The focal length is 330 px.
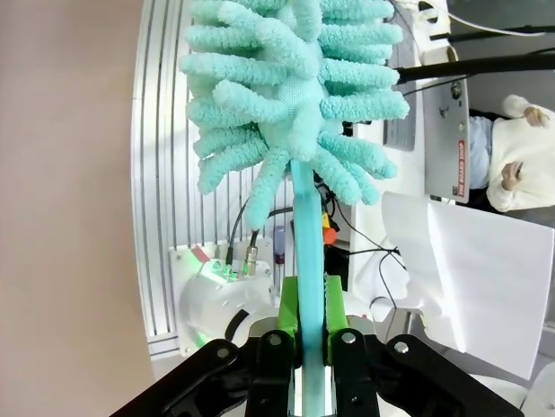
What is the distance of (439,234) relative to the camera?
0.58m

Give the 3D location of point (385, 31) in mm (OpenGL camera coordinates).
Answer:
(40, 66, -105)

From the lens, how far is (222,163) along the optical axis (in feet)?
0.41

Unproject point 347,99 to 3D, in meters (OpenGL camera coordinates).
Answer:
(0.026, 0.040, -0.114)

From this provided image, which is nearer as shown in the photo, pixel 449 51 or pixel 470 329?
pixel 470 329

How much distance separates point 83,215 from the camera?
1.282 feet

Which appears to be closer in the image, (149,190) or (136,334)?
(136,334)

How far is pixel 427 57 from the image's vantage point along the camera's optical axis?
35.77 inches

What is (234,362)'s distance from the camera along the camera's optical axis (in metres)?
0.10

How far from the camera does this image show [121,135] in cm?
41.0

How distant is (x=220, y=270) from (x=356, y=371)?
56.7cm

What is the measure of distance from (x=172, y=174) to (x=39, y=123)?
29.4cm

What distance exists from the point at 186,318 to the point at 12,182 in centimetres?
43.1

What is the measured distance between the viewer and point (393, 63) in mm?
793

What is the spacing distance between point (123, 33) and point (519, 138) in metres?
1.55

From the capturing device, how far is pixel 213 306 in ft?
1.83

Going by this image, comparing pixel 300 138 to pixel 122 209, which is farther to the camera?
pixel 122 209
